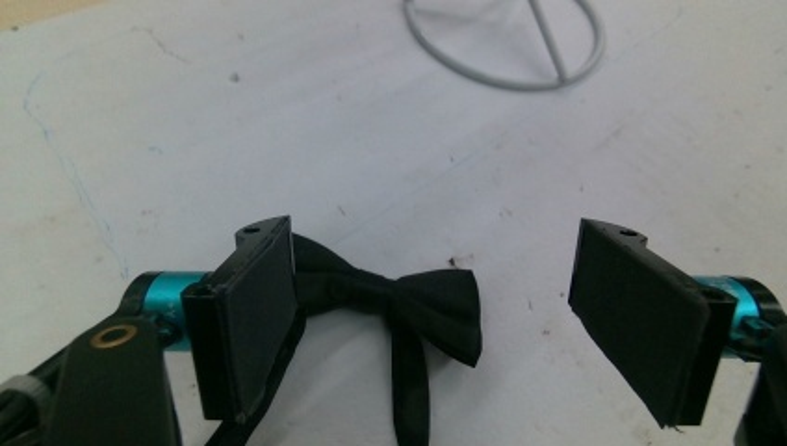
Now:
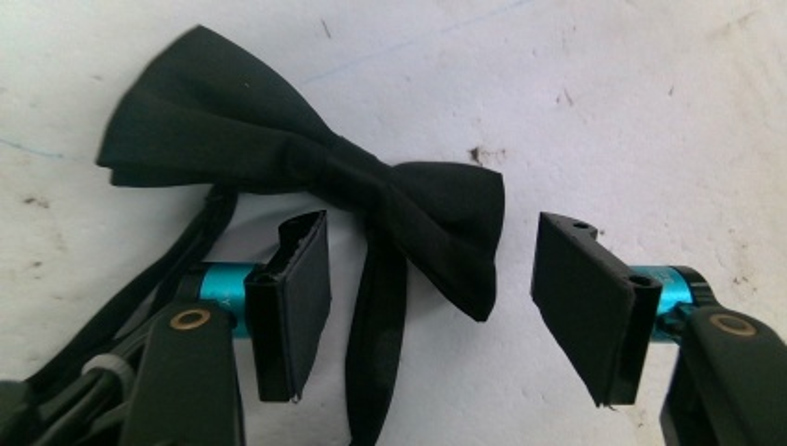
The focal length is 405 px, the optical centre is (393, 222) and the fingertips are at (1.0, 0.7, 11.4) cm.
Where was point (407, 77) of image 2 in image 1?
[396, 225]
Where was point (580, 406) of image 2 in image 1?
[588, 434]
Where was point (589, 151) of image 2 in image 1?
[533, 241]
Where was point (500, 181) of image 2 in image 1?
[471, 274]
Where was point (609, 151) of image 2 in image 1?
[548, 238]
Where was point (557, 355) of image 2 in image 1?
[555, 393]
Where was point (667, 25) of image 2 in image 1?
[562, 150]
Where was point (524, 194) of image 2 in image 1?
[494, 280]
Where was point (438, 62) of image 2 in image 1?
[414, 212]
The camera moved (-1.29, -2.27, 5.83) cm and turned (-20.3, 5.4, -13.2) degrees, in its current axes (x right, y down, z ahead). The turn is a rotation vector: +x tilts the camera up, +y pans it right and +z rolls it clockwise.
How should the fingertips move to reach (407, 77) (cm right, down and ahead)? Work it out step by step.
In image 1: (396, 225)
Lens distortion: small
Without the rotation = (396, 225) rotated by (20.3, -5.4, 13.2) degrees = (373, 73)
Shift in x = 373 - 407 = -34 px
Pixels from centre = 373 - 393 = -20 px
Depth = (focal length * move right - pixels from centre * move ahead) / shift = (405 * (-1.29) - (-20) * 5.83) / (-34) = (-522.45 - (-116.6)) / (-34) = -405.85 / (-34) = 11.9 cm
Right of the camera = (x - centre x) * depth / focal length = (407 - 393) * 11.9 / 405 = 0.4 cm
Down from the camera = (y - centre y) * depth / focal length = (77 - 222) * 11.9 / 405 = -4.3 cm
From the fingertips = (right, down, depth) - fingertips = (0.4, -4.3, 11.9) - (1.0, 0.7, 11.4) = (-0.6, -5.0, 0.5) cm
If I closed now, would that point be between the fingertips? no
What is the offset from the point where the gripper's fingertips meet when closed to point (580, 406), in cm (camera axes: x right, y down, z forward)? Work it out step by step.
In image 1: (588, 434)
Lens distortion: small
Without the rotation = (588, 434) rotated by (20.3, -5.4, 13.2) degrees = (493, 299)
Shift in y = 299 - 406 = -107 px
Pixels from centre = 299 - 222 = 77 px
Depth = (focal length * move down - pixels from centre * move ahead) / shift = (405 * (-2.27) - 77 * 5.83) / (-107) = (-919.35 - 448.91) / (-107) = -1368.26 / (-107) = 12.8 cm
Right of the camera = (x - centre x) * depth / focal length = (580 - 393) * 12.8 / 405 = 5.9 cm
Down from the camera = (y - centre y) * depth / focal length = (406 - 222) * 12.8 / 405 = 5.8 cm
From the fingertips = (right, down, depth) - fingertips = (5.9, 5.8, 12.8) - (1.0, 0.7, 11.4) = (4.9, 5.1, 1.4) cm
If I closed now, would that point be between the fingertips? no
